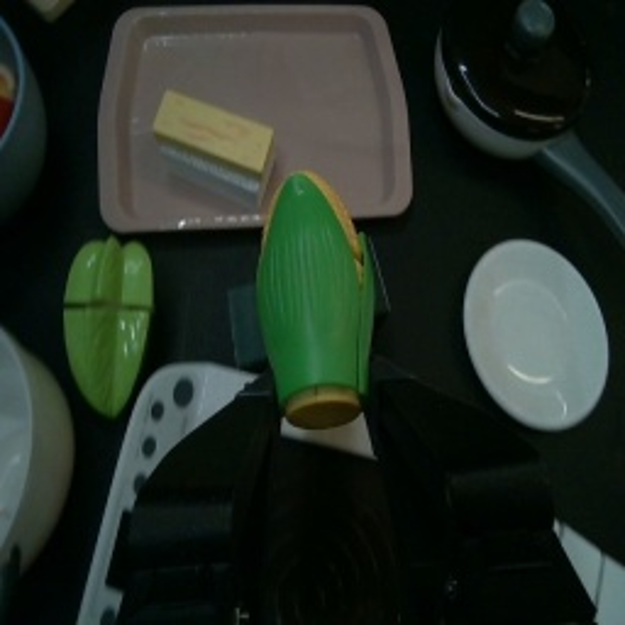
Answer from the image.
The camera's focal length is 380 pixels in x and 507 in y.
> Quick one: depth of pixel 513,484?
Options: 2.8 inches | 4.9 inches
2.8 inches
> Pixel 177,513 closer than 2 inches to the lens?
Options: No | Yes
No
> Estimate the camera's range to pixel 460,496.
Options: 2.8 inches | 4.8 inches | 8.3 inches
2.8 inches
